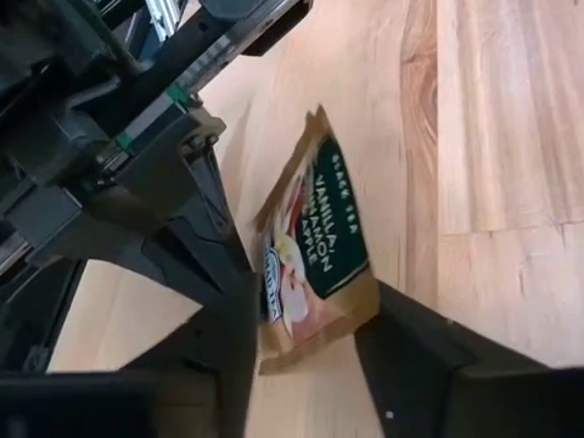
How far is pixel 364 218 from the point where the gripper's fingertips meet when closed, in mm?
45

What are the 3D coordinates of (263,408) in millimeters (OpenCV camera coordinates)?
(-10, 65, 135)

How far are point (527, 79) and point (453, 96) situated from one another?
0.92 inches

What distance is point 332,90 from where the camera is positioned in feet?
0.616

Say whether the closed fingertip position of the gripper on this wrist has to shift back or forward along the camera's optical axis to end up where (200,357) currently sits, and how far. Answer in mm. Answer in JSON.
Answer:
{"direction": "back", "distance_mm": 49}

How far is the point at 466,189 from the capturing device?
128 mm

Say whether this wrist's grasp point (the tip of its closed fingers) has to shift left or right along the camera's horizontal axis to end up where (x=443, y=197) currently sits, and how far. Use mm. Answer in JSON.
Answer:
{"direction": "right", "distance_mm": 44}

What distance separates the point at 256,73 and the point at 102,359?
18.1cm

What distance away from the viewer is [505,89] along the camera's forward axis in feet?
0.447

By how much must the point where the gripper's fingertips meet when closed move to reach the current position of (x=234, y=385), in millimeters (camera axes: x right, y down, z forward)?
(-15, 11, -39)

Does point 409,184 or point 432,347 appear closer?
point 432,347

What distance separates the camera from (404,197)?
0.139 meters

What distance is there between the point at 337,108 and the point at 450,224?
0.080 m

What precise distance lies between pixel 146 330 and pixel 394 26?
0.608ft

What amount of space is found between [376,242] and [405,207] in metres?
0.016

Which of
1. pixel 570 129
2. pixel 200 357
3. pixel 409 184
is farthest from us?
pixel 409 184

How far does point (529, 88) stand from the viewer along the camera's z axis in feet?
0.431

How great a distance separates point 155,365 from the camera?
5.7 cm

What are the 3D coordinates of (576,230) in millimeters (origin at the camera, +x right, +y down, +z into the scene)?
(74, 3, 106)

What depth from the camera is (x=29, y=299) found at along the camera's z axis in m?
0.242

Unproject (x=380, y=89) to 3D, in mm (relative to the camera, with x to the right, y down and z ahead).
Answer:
(37, -55, 170)

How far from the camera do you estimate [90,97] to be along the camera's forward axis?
9.9cm

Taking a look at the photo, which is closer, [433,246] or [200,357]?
[200,357]

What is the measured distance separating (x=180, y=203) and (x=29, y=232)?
0.166 feet

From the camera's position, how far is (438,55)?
0.524 feet

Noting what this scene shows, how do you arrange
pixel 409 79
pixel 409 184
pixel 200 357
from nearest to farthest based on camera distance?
pixel 200 357, pixel 409 184, pixel 409 79
